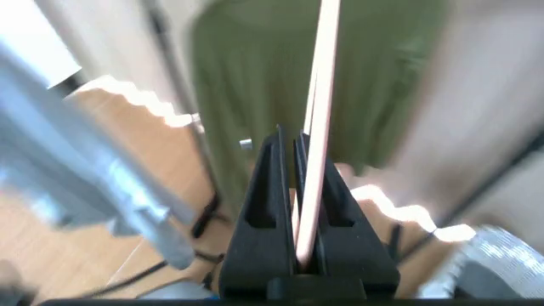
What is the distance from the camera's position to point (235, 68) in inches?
15.49

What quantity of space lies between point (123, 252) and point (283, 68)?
3.508 ft

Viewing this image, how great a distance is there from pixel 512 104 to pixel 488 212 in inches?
18.56

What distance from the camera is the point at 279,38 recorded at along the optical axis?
1.251 feet

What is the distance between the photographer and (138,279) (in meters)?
1.050

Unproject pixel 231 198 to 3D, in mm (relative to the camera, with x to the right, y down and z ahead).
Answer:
(-91, 104, 640)

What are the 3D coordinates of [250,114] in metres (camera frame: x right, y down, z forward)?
(-0.035, -0.066, 0.467)

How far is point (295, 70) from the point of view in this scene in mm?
423

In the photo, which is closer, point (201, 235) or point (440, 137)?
point (440, 137)

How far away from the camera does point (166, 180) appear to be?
125.1 cm

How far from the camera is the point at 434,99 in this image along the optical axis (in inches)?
26.62

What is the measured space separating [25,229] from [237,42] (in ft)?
4.595

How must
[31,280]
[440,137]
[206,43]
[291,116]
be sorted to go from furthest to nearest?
1. [31,280]
2. [440,137]
3. [291,116]
4. [206,43]

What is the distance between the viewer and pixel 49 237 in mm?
1163

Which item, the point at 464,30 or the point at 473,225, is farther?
the point at 473,225

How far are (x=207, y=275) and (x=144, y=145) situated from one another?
2.310 feet

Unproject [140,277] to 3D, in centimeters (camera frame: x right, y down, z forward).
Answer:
(-50.1, 47.8, 105.2)

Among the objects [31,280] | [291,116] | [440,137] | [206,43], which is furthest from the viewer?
[31,280]

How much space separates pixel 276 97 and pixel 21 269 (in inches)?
52.23

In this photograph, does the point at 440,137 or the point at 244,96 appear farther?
the point at 440,137

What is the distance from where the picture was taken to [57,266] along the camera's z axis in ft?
3.593

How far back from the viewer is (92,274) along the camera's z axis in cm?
106.8

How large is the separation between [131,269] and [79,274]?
0.680 feet
